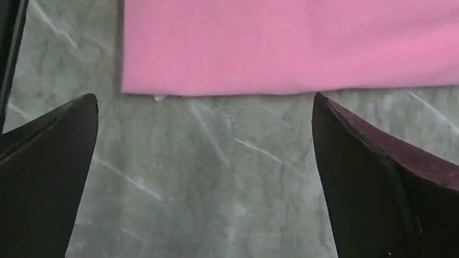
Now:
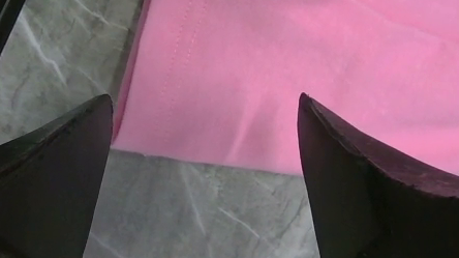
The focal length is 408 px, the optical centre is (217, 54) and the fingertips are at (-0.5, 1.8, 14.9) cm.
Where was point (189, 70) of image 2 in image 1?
[173, 16]
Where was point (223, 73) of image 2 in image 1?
[203, 12]
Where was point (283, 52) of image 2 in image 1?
out of view
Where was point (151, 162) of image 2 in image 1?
[164, 105]
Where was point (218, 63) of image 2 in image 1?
[197, 5]
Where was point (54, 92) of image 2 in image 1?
[70, 57]
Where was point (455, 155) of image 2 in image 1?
[452, 49]
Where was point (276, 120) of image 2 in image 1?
[263, 45]
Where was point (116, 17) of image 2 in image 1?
out of view
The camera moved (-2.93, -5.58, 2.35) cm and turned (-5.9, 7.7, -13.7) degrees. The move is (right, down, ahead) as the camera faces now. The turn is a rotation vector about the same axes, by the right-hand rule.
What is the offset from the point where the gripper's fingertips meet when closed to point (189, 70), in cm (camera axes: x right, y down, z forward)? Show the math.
Match in image 1: (173, 16)
Lens distortion: small
Corrected for the turn = (173, 16) rotated by (5.9, -7.7, 13.7) degrees = (132, -44)
Disparity in y = -44 − 70 = -114 px
Pixels from centre = -44 − 54 = -98 px
Depth = (focal length × move down − pixels from centre × move ahead) ÷ disparity = (408 × (-5.58) − (-98) × 2.35) ÷ (-114) = (-2276.64 − (-230.3)) ÷ (-114) = -2046.34 ÷ (-114) = 18.0 cm
Right of the camera = (x − centre x) × depth ÷ focal length = (189 − 217) × 18.0 ÷ 408 = -1.2 cm
Down from the camera = (y − centre y) × depth ÷ focal length = (70 − 54) × 18.0 ÷ 408 = 0.7 cm
From the fingertips = (right, down, depth) − fingertips = (-1.2, 0.7, 18.0) − (-0.5, 1.8, 14.9) = (-0.7, -1.1, 3.1) cm
Would the fingertips close on that exact spot? no
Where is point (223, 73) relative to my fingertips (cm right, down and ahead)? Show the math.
Match in image 1: (203, 12)
Lens distortion: small
Corrected for the turn = (203, 12) rotated by (5.9, -7.7, 13.7) degrees = (163, -40)
Disparity in y = -40 − 73 = -113 px
Pixels from centre = -40 − 54 = -94 px
Depth = (focal length × move down − pixels from centre × move ahead) ÷ disparity = (408 × (-5.58) − (-94) × 2.35) ÷ (-113) = (-2276.64 − (-220.9)) ÷ (-113) = -2055.74 ÷ (-113) = 18.2 cm
Right of the camera = (x − centre x) × depth ÷ focal length = (223 − 217) × 18.2 ÷ 408 = 0.3 cm
Down from the camera = (y − centre y) × depth ÷ focal length = (73 − 54) × 18.2 ÷ 408 = 0.8 cm
From the fingertips = (right, down, depth) − fingertips = (0.3, 0.8, 18.2) − (-0.5, 1.8, 14.9) = (0.8, -1.0, 3.3) cm
Would the fingertips close on that exact spot? no
